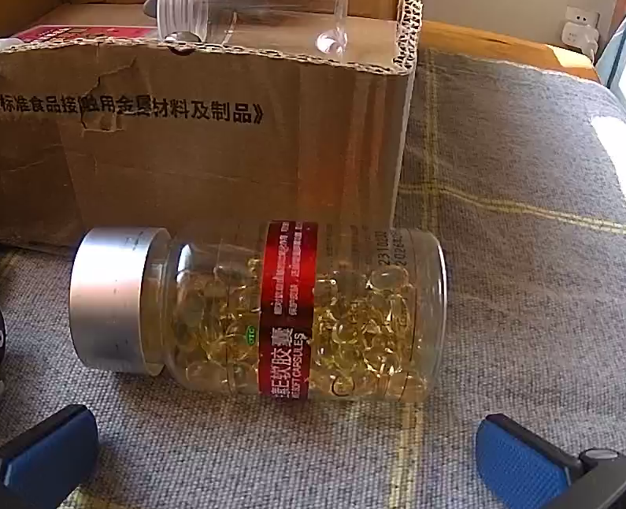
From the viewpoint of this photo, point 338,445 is 15 cm away.
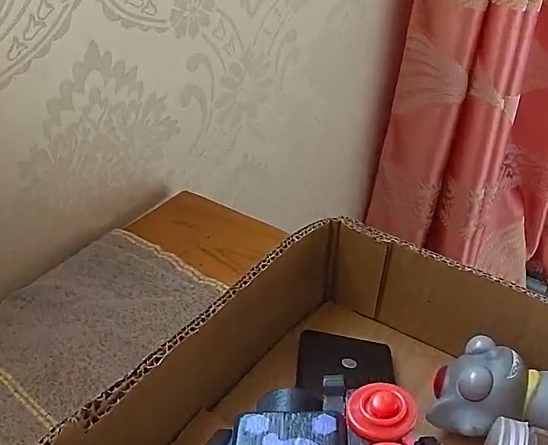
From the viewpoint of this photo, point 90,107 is 38 cm away.
